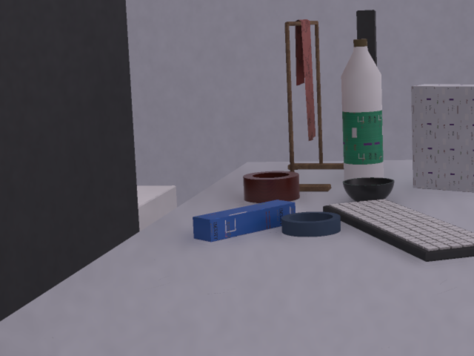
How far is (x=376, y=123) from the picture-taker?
2.202 m

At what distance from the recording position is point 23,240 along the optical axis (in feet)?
6.691

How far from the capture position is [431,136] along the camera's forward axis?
207.0cm

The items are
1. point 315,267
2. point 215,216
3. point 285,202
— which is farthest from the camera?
point 285,202

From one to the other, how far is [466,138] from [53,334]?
1.098 m

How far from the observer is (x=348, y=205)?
1.850 metres

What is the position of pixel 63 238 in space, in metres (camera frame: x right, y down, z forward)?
(-0.386, 0.134, 2.237)

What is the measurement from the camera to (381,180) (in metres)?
2.005

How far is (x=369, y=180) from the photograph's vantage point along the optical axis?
201.6 centimetres

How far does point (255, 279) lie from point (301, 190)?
0.734 m

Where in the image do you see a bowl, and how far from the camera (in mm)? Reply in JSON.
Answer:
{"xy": [368, 188], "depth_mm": 1923}

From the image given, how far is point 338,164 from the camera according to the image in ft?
7.973

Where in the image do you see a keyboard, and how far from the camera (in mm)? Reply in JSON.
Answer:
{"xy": [406, 229], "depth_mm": 1619}

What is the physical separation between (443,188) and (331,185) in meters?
0.254

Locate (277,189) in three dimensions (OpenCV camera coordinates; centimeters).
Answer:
(8.0, 2.3, 200.6)

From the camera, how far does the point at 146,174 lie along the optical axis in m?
5.783

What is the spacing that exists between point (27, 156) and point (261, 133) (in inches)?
127.45

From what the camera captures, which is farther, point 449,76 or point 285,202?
point 449,76

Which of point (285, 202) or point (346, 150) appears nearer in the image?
point (285, 202)
